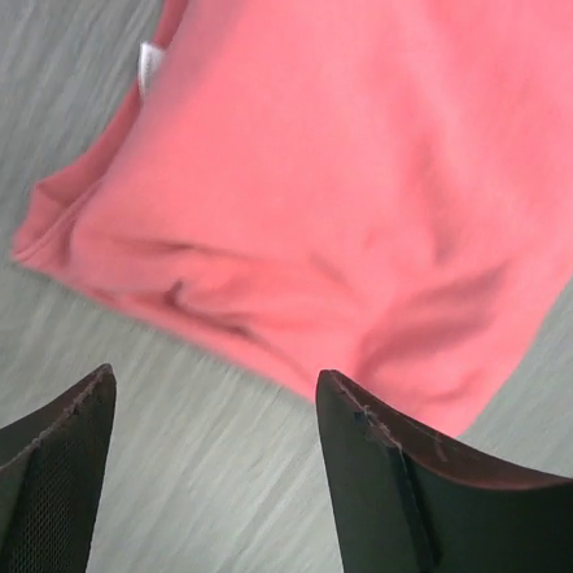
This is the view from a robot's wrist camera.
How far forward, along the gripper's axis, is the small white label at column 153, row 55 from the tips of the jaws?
13.8 cm.
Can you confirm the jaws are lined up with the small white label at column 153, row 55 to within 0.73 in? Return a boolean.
False
